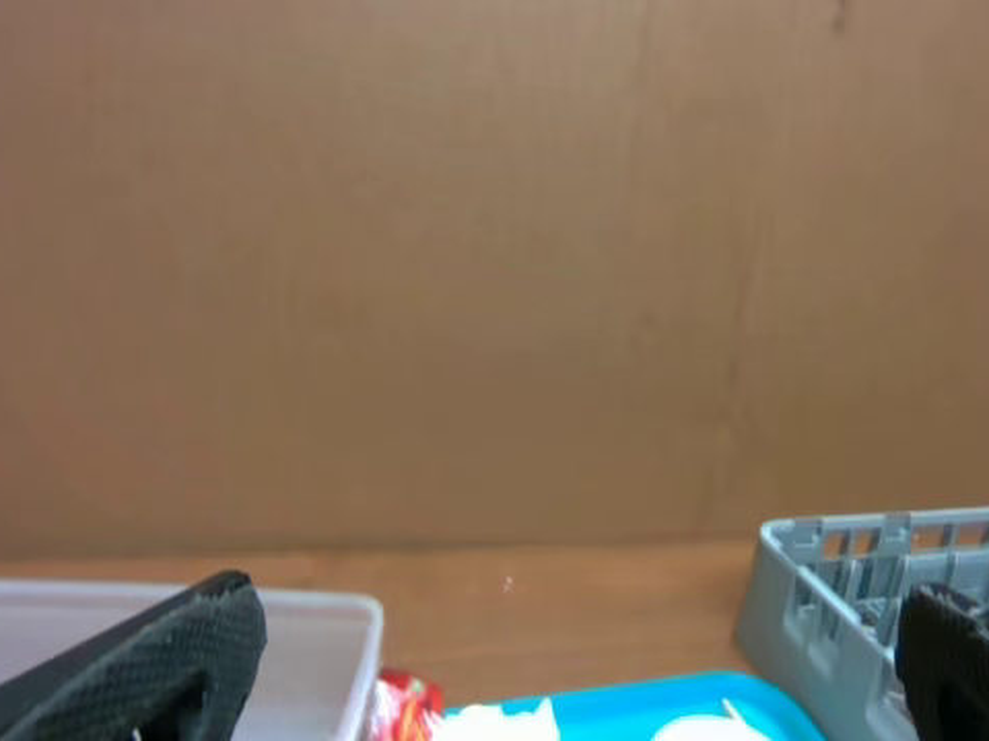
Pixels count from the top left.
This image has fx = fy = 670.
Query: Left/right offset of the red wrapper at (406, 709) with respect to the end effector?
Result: Left by 11.0 centimetres
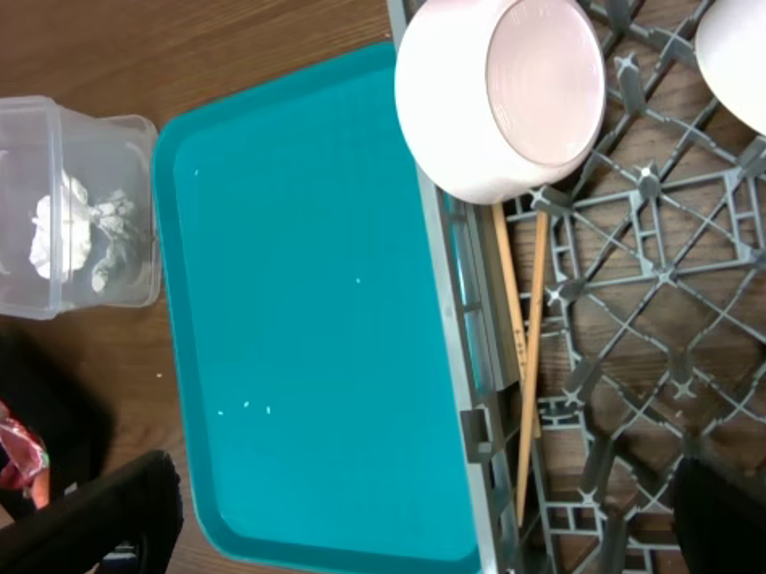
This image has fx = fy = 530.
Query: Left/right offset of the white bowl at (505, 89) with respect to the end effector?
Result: Right by 3.5 centimetres
